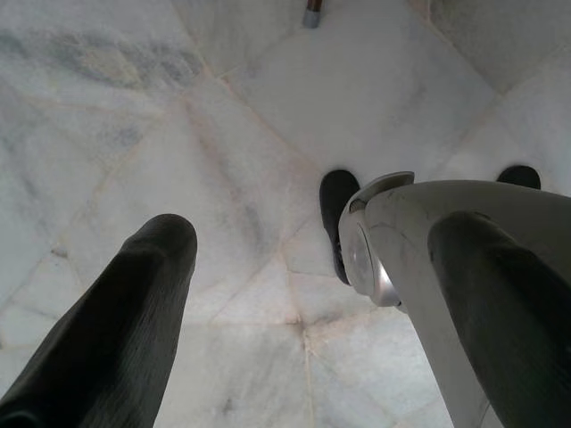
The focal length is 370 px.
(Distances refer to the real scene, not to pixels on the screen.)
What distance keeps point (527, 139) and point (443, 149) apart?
12.8cm

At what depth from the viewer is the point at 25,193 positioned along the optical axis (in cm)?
61.4

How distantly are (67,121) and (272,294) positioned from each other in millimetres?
442

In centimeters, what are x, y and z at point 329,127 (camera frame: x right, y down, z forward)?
(6.5, -13.6, 57.1)

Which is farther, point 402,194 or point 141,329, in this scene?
point 402,194

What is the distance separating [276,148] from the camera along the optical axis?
58.0 centimetres

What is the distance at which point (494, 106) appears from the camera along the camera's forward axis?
0.56 meters

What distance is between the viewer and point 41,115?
1.952 ft

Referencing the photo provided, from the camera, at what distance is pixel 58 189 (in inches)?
23.95

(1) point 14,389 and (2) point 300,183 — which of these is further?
(2) point 300,183

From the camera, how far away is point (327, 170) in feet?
1.90

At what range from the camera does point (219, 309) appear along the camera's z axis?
0.63 m

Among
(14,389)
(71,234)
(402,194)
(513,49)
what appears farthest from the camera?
(71,234)

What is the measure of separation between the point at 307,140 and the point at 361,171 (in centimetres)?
9.9

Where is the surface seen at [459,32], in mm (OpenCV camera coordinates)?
(268, -282, 563)

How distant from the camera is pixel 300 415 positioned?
64.2 cm

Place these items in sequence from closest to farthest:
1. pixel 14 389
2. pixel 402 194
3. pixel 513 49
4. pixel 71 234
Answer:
pixel 14 389, pixel 402 194, pixel 513 49, pixel 71 234

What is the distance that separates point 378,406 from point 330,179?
1.324 feet

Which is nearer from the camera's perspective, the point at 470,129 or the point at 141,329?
the point at 141,329

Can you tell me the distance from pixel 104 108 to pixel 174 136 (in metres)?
0.12

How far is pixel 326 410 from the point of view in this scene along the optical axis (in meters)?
0.64

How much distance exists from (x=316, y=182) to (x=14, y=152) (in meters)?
0.51

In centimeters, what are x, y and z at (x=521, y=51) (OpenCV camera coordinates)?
(36.1, -25.2, 55.9)
